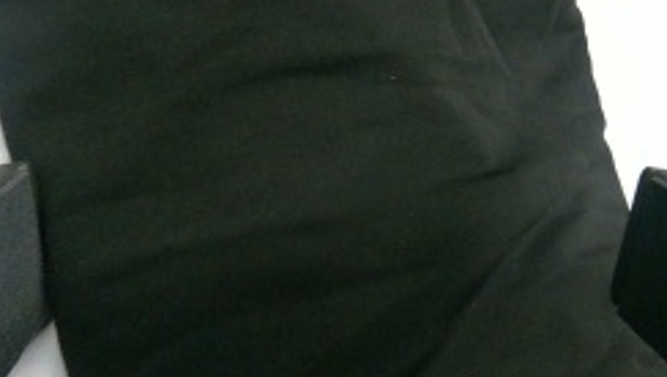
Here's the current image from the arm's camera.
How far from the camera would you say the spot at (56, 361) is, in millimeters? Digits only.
88
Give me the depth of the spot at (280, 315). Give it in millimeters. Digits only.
95
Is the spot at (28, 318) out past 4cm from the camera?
yep
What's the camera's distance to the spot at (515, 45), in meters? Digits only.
0.140
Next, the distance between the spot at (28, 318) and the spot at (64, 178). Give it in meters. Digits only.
0.023
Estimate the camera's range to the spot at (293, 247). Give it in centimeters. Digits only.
9.9
